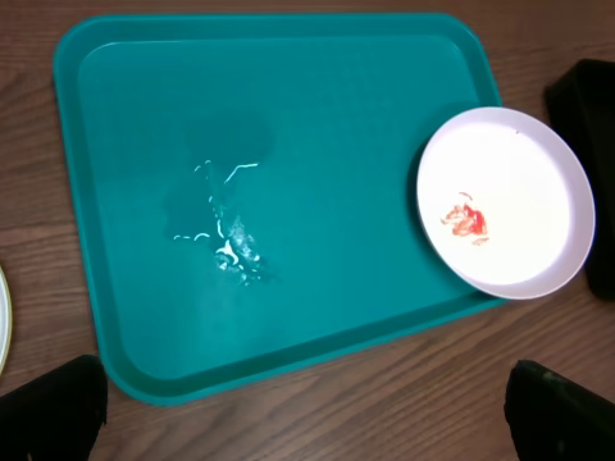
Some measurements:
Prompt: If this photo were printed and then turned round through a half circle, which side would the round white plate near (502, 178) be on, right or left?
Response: left

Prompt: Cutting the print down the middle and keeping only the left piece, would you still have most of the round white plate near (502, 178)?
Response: no

